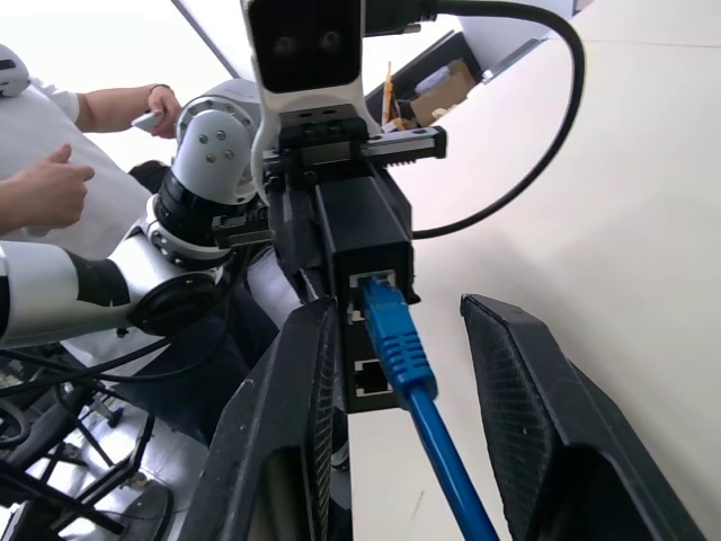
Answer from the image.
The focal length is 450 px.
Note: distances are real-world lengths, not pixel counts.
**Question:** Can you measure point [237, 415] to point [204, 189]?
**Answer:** Around 21.3 centimetres.

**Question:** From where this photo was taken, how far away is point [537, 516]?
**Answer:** Around 6.5 centimetres.

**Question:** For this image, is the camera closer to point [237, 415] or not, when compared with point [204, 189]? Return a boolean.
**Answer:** True

